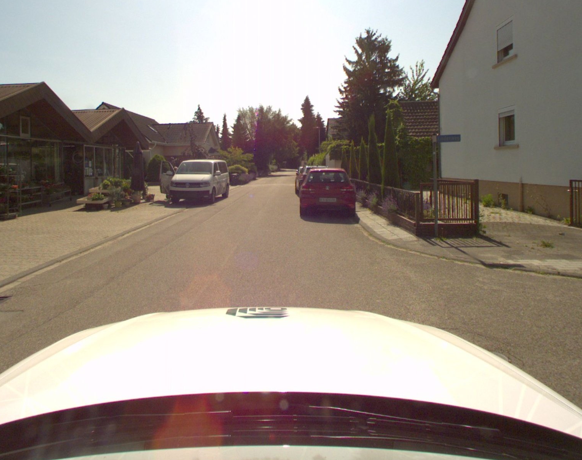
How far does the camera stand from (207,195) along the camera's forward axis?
614 inches

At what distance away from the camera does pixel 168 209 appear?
1406 centimetres

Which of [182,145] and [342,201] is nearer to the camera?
[342,201]

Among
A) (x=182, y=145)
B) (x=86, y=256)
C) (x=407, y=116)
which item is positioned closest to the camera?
(x=86, y=256)

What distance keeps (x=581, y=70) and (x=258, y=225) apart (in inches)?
333

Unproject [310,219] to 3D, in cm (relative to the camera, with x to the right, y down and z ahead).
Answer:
(48, -36, 1116)

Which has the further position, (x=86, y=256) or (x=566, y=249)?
(x=566, y=249)

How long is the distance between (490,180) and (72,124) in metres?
16.1

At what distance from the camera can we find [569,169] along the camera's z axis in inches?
386

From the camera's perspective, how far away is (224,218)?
11.3 meters

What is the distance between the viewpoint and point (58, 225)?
10.4 meters

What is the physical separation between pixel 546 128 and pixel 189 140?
1288 inches

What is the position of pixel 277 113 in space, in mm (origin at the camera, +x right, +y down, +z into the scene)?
(-2428, -18823, 59070)

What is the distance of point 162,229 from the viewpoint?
9.73 metres

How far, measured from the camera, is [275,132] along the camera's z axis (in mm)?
58262

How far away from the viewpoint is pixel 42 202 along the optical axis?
47.1 ft

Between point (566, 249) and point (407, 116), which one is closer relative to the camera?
point (566, 249)

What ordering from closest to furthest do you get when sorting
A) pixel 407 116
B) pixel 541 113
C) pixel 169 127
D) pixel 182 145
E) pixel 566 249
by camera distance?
pixel 566 249, pixel 541 113, pixel 407 116, pixel 182 145, pixel 169 127

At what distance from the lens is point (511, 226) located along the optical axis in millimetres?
9492

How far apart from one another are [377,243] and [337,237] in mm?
861

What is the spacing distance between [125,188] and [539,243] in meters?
16.9

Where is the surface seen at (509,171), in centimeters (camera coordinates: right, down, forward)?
(675, -190, 1237)

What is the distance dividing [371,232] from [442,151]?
10308 mm
